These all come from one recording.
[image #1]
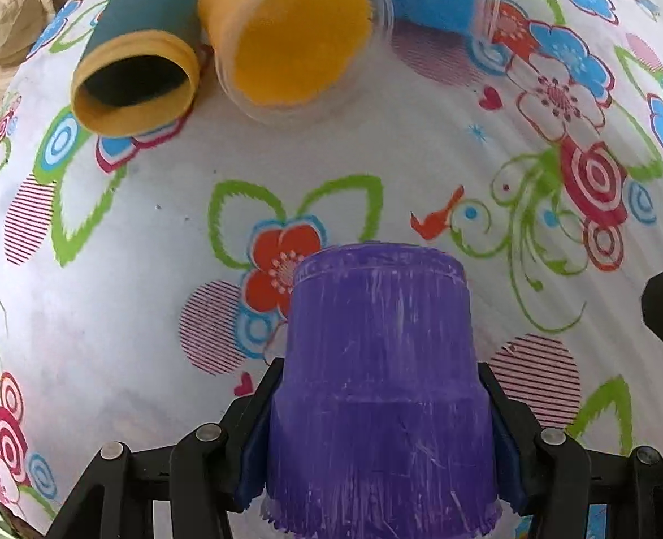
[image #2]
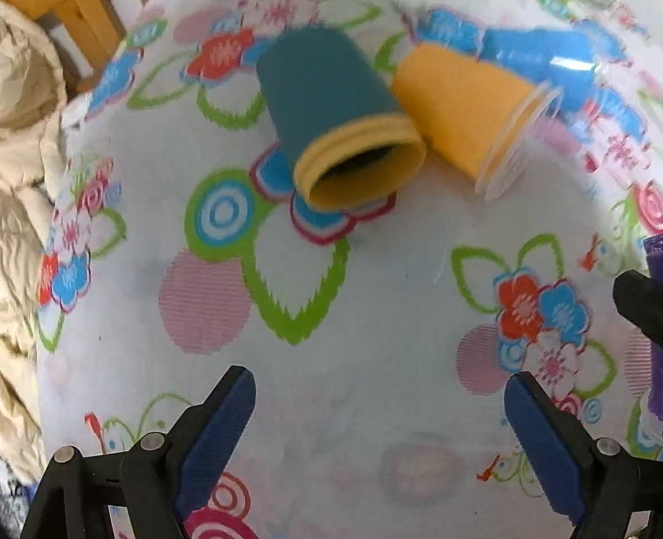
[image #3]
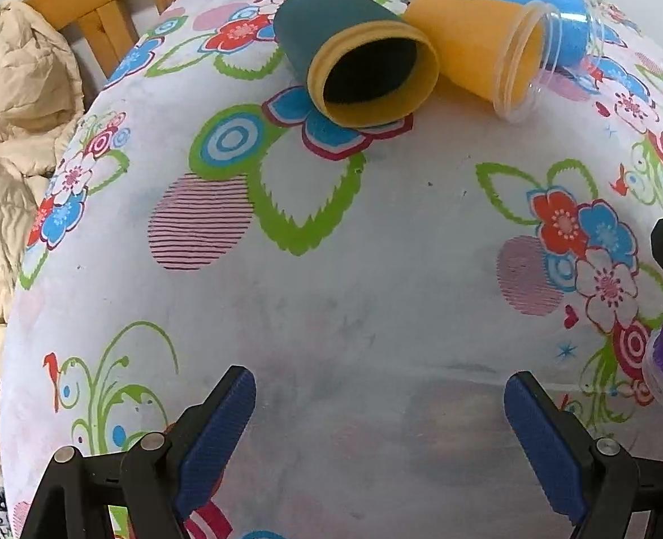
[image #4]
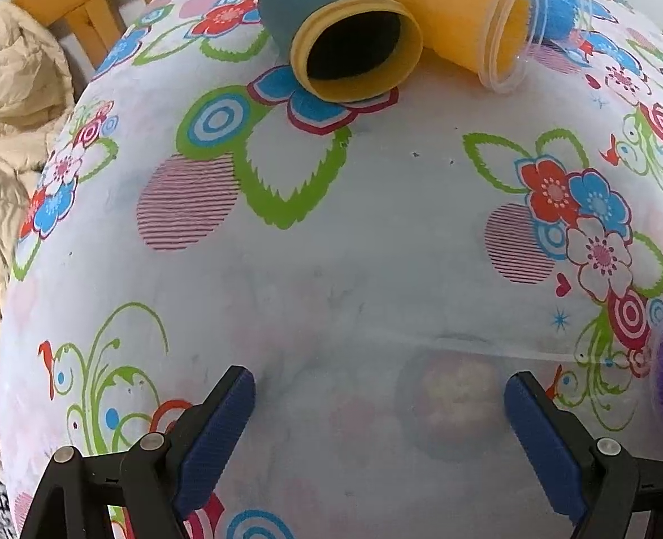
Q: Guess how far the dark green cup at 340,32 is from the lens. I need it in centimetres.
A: 17.5 cm
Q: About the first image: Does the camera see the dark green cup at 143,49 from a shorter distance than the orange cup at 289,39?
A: yes
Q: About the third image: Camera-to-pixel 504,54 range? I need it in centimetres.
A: 12.5 cm
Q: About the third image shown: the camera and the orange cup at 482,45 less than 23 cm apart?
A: yes
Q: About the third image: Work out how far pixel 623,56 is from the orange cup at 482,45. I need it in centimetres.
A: 28.7 cm
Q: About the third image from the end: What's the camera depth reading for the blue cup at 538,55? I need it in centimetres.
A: 16.3 cm
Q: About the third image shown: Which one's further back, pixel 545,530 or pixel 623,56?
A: pixel 623,56
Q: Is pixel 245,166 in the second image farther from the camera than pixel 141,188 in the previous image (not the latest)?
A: yes
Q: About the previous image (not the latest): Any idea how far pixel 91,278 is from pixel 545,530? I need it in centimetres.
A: 23.8 cm
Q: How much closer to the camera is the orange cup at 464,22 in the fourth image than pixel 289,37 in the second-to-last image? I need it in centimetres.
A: 3.3 cm
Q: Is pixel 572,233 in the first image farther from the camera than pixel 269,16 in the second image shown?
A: no
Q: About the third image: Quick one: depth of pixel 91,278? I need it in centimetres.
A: 15.2 cm
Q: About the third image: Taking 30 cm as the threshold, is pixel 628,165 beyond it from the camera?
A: no
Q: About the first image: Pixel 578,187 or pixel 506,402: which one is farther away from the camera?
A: pixel 578,187
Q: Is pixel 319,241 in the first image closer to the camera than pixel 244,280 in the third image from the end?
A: yes
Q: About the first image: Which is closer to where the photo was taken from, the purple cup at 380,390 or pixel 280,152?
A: the purple cup at 380,390
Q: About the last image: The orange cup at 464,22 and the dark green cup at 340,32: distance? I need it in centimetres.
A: 7.7 cm
